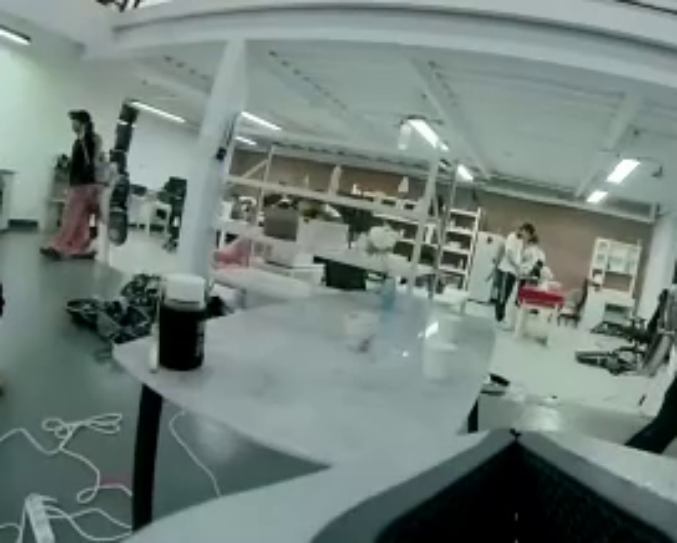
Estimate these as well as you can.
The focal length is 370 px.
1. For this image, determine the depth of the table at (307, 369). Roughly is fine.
0.8 meters
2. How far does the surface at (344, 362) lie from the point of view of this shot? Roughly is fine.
0.9 meters
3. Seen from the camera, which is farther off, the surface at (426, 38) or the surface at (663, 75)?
the surface at (426, 38)
